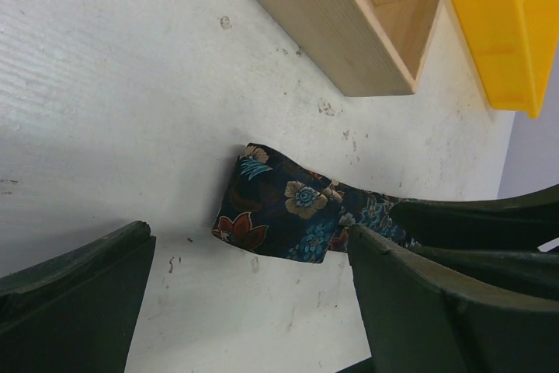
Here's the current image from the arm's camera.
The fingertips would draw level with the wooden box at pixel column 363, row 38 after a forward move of 10.5cm.
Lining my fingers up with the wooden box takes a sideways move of 6.2cm to the right.
